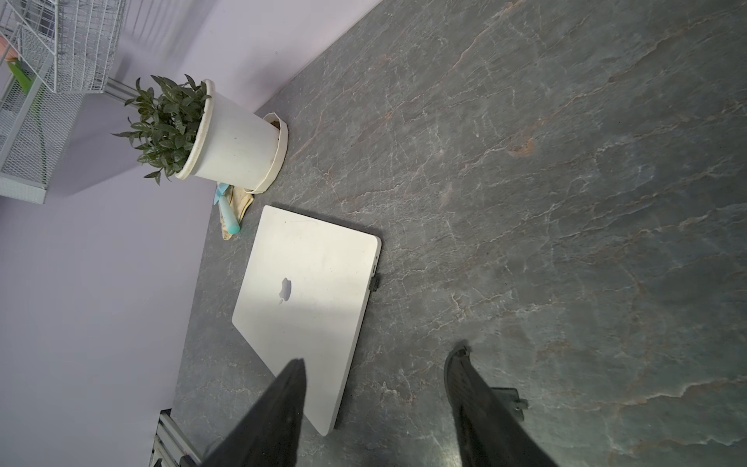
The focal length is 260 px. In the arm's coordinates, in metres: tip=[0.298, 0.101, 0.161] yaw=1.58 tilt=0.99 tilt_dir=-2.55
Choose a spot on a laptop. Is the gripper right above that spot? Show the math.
Laptop: at (307, 283)
Where the gripper would land: (500, 346)
Offset right in the picture ≈ -0.245 m
Offset up in the picture ≈ 0.061 m
Picture right, in the arm's axes = (cos(yaw), sin(yaw)) = (cos(1.58), sin(1.58)) = (-0.009, 1.000)
Picture up, in the arm's axes = (-sin(yaw), cos(yaw)) = (-1.000, -0.009)
Move = offset right × picture right + offset up × picture up = -0.245 × (-0.009, 1.000) + 0.061 × (-1.000, -0.009) = (-0.059, -0.246) m
Target = tip + move = (0.298, 0.101) + (-0.059, -0.246) = (0.239, -0.145) m
Length of the move = √((-0.059)² + (-0.246)²) = 0.253 m
Lined up (within 0.02 m)? 0.253 ≥ 0.02, so no
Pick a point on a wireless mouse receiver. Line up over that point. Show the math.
Wireless mouse receiver: at (376, 281)
Where the gripper would land: (500, 346)
Offset right in the picture ≈ -0.123 m
Offset up in the picture ≈ 0.055 m
Picture right, in the arm's axes = (cos(yaw), sin(yaw)) = (cos(1.58), sin(1.58)) = (-0.009, 1.000)
Picture up, in the arm's axes = (-sin(yaw), cos(yaw)) = (-1.000, -0.009)
Move = offset right × picture right + offset up × picture up = -0.123 × (-0.009, 1.000) + 0.055 × (-1.000, -0.009) = (-0.054, -0.123) m
Target = tip + move = (0.298, 0.101) + (-0.054, -0.123) = (0.244, -0.022) m
Length of the move = √((-0.054)² + (-0.123)²) = 0.134 m
Lined up already (within 0.02 m)? 0.134 ≥ 0.02, so no
